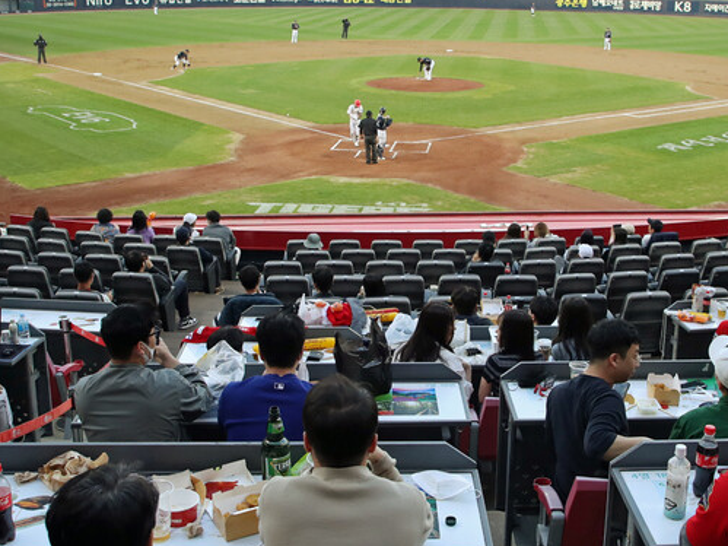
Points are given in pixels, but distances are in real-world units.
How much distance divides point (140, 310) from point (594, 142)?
22.0 metres

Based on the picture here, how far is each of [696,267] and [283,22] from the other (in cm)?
5171

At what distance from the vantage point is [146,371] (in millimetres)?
6405

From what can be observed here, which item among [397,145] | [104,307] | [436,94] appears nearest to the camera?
[104,307]

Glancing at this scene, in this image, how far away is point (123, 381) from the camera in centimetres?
634

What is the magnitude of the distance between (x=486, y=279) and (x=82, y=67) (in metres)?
32.6

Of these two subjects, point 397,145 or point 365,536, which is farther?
point 397,145

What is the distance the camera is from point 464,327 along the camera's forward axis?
29.4 ft

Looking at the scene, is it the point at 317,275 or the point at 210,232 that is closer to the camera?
the point at 317,275

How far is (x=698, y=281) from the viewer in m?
12.3

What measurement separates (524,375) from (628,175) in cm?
1669

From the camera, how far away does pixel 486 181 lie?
22406 millimetres

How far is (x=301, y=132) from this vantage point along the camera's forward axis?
1092 inches

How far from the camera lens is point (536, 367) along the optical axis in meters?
7.27

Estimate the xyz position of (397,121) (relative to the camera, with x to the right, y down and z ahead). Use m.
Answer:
(1.11, -4.94, 28.82)

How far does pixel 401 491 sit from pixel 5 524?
233cm

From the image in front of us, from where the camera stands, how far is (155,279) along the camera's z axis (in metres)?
12.7

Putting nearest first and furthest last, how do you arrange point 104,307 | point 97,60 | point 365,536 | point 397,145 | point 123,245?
point 365,536 → point 104,307 → point 123,245 → point 397,145 → point 97,60

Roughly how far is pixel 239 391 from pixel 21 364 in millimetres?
4009

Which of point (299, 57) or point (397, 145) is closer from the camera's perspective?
point (397, 145)

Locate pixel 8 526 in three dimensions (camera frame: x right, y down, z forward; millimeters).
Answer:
(-1848, 1321, 4897)

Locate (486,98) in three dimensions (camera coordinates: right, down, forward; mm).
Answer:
(4594, -6537, 32703)

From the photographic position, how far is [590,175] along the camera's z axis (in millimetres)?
22706
